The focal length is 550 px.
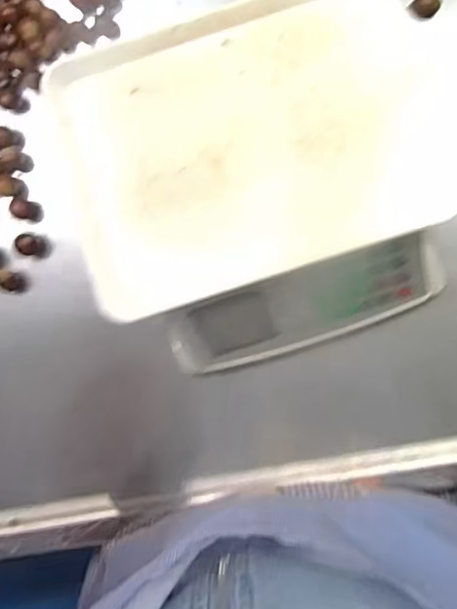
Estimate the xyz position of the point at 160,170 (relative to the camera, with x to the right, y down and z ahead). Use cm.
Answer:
(-5.2, -10.6, 42.0)

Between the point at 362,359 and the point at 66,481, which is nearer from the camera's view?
the point at 362,359

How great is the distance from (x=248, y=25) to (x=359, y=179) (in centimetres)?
15.0

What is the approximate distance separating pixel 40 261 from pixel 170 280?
18.0 centimetres

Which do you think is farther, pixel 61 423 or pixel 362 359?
pixel 61 423

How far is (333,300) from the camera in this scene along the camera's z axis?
0.447m

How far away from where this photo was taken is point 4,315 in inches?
21.42

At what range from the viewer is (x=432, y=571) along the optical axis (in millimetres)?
271

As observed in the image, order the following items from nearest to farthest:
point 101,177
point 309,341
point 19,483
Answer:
point 101,177 → point 309,341 → point 19,483

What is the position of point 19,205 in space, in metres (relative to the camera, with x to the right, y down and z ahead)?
(-0.188, -0.095, 0.511)

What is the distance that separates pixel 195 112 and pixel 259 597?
307mm

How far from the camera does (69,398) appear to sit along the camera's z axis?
1.909 ft

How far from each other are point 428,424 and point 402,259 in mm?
187

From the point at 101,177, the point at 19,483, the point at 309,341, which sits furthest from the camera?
the point at 19,483

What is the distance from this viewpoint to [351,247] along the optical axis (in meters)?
0.408

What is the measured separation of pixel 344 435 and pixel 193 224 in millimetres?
258

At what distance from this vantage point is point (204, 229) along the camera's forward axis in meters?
0.424

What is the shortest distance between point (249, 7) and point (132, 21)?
151 mm

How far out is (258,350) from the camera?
0.485 m

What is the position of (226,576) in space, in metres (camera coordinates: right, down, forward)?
(0.002, 0.124, 0.307)

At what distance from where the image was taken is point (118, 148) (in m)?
0.417

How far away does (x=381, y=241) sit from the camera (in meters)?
0.405
